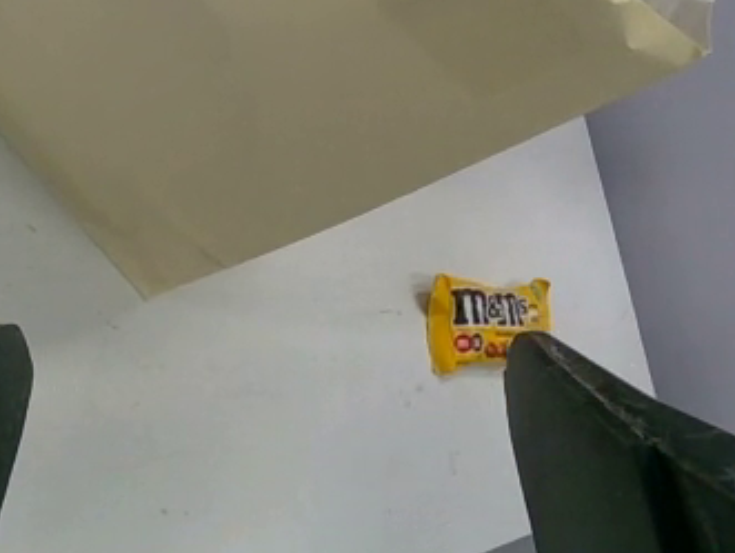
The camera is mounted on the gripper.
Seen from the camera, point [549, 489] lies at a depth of 13 cm.
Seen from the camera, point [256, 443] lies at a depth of 44 cm.
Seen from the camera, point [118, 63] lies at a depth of 30 cm.
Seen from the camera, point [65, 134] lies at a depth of 35 cm.
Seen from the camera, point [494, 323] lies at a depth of 59 cm.
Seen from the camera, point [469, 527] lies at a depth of 55 cm.
